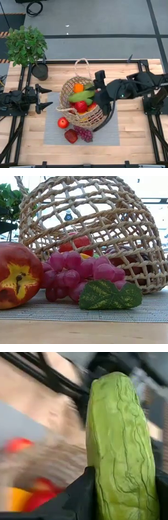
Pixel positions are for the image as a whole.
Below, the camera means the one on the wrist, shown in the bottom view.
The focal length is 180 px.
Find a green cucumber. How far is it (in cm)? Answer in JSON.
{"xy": [121, 447], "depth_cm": 9.3}
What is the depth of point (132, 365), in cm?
43.1
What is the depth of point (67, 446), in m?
0.35
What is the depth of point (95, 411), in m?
0.11
